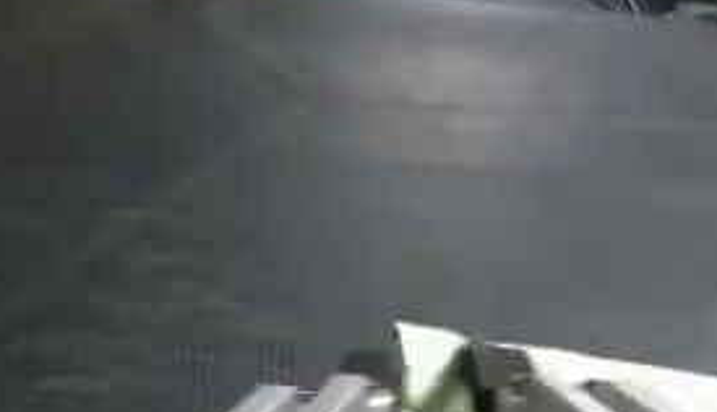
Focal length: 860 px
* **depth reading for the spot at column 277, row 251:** 252 millimeters
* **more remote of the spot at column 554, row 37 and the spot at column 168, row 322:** the spot at column 554, row 37
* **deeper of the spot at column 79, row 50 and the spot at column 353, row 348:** the spot at column 79, row 50
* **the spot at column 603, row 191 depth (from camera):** 291 millimeters
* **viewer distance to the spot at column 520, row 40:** 358 millimeters
